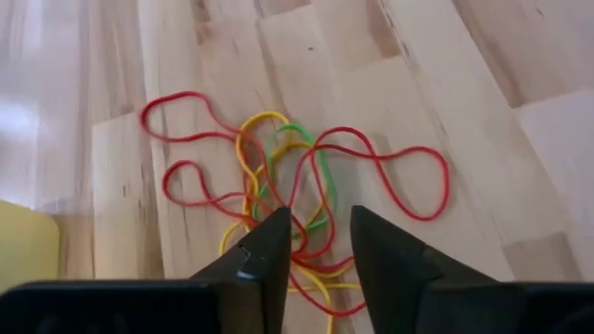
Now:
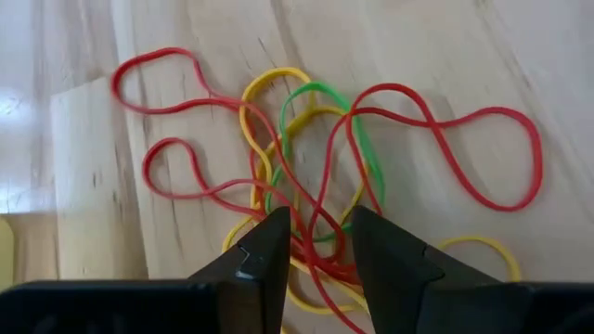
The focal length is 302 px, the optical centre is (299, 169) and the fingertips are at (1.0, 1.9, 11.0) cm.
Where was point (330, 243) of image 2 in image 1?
[298, 241]
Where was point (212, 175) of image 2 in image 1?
[214, 189]
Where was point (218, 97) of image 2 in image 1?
[221, 131]
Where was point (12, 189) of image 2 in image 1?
[59, 195]
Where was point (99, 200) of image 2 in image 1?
[127, 206]
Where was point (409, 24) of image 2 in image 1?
[363, 82]
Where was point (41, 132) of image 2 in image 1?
[83, 152]
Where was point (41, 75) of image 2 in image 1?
[84, 108]
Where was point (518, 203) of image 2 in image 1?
[432, 215]
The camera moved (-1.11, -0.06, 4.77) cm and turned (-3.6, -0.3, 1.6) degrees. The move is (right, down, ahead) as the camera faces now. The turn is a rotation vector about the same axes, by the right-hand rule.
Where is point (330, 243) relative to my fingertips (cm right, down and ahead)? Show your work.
Same point in image 1: (298, 241)
Lens distortion: small
Without the rotation = (298, 241) rotated by (3.6, 0.3, -1.6) degrees = (301, 221)
Disparity in x = 301 - 330 = -29 px
Pixels from centre = 301 - 299 = 2 px
Depth = (focal length · move right - pixels from centre · move ahead) / disparity = (302 · (-1.11) - 2 · 4.77) / (-29) = (-335.22 - 9.54) / (-29) = -344.76 / (-29) = 11.9 cm
Right of the camera = (x - centre x) · depth / focal length = (330 - 299) · 11.9 / 302 = 1.2 cm
Down from the camera = (y - centre y) · depth / focal length = (243 - 169) · 11.9 / 302 = 2.9 cm
From the fingertips = (right, down, depth) - fingertips = (1.2, 2.9, 11.9) - (1.0, 1.9, 11.0) = (0.2, 1.0, 0.9) cm
Is that point where the fingertips would close? maybe
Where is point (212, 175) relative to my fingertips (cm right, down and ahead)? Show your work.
Same point in image 1: (214, 189)
Lens distortion: small
Without the rotation = (214, 189) rotated by (3.6, 0.3, -1.6) degrees = (216, 172)
Disparity in x = 216 - 212 = 4 px, too small to triangulate
Depth by eye ≈ 13.7 cm
Right of the camera = (x - centre x) · depth / focal length = (212 - 299) · 13.7 / 302 = -3.9 cm
Down from the camera = (y - centre y) · depth / focal length = (175 - 169) · 13.7 / 302 = 0.3 cm
From the fingertips = (right, down, depth) - fingertips = (-3.9, 0.3, 13.7) - (1.0, 1.9, 11.0) = (-4.9, -1.6, 2.7) cm
Is that point where the fingertips would close? no
